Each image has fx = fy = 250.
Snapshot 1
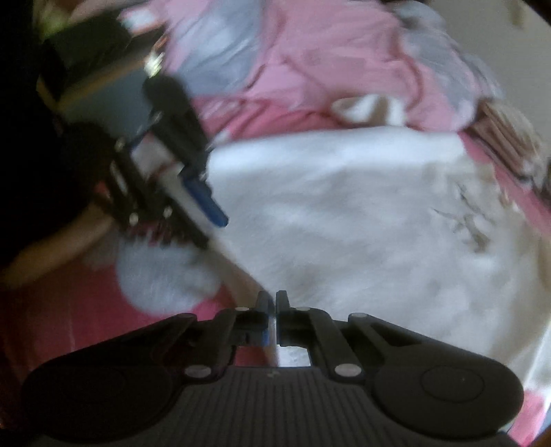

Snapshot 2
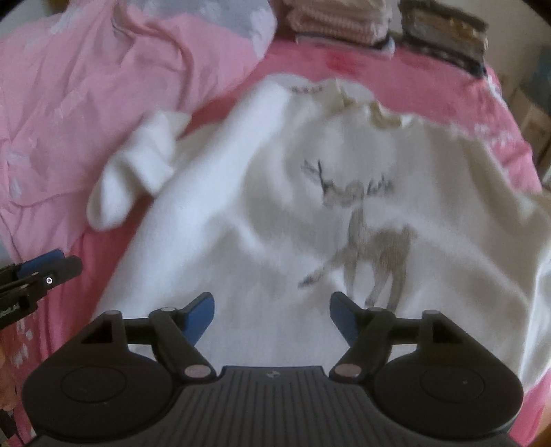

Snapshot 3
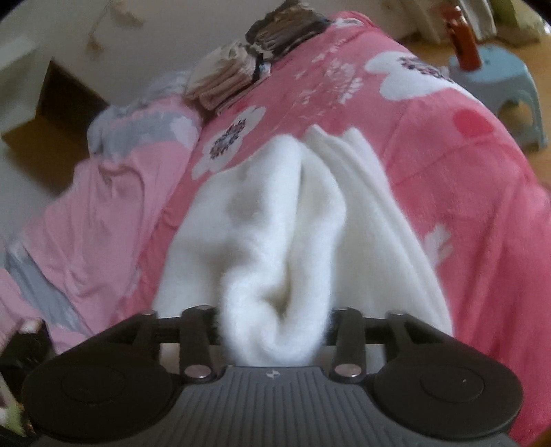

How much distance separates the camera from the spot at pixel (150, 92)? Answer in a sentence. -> I'd estimate 85.1 cm.
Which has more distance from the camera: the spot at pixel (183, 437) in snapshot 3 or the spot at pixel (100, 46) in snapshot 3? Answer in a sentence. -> My answer is the spot at pixel (100, 46) in snapshot 3.
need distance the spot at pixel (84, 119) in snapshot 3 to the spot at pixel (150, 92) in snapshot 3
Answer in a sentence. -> That's roughly 186.4 cm.
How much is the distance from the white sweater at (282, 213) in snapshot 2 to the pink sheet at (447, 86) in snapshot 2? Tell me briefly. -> Somewhere around 50.6 cm.
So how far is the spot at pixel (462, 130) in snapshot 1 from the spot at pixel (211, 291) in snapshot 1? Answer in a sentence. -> I'd say 92.1 cm.
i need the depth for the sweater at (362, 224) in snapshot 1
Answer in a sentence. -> I'd estimate 27.8 cm.
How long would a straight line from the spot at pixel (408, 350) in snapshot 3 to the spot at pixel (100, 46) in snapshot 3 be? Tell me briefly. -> Approximately 241.0 cm.
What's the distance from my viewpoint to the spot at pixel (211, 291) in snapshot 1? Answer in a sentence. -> I'd say 20.6 cm.
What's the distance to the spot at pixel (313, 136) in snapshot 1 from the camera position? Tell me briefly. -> Depth: 32.5 cm.
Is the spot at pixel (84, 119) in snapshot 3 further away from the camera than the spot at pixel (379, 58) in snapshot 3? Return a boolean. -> True
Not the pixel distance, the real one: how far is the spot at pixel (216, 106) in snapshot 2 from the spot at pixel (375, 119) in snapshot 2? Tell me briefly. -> 25.0 cm
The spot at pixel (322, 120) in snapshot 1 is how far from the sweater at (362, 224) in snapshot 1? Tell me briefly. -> Straight line: 26.7 cm.
